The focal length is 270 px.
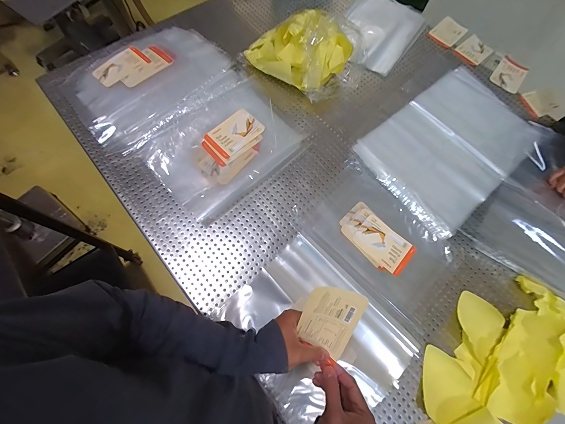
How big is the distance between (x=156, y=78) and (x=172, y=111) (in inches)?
4.07

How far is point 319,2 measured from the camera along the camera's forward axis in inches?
37.61

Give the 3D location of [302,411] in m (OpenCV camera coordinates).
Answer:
(0.037, 0.359, 0.487)

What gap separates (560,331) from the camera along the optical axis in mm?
534

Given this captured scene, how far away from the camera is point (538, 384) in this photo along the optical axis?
19.43 inches

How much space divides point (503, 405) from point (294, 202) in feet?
1.874

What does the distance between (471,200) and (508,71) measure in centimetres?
47.5

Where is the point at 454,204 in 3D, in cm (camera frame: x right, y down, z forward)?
(41.6, -1.8, 65.9)

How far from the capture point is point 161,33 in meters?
0.743

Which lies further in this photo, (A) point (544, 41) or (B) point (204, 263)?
(A) point (544, 41)

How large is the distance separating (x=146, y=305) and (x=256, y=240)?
27.1 centimetres

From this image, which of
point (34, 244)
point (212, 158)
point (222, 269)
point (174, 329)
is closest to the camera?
point (174, 329)

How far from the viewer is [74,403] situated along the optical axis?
186 mm

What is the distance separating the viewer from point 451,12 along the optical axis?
142.1 centimetres

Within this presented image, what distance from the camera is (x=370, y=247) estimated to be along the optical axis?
0.618 meters

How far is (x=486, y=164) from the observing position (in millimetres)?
698

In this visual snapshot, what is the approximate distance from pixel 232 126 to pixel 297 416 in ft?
2.029

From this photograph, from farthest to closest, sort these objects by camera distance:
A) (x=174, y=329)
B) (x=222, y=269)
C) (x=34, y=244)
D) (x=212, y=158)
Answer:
(x=34, y=244), (x=212, y=158), (x=222, y=269), (x=174, y=329)

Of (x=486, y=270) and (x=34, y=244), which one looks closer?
(x=486, y=270)

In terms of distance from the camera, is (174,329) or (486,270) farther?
(486,270)

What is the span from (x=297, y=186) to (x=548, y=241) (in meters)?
0.608

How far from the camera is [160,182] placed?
2.022 feet

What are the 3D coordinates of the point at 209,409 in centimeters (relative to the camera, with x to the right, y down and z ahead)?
(-7.9, 21.5, 29.4)
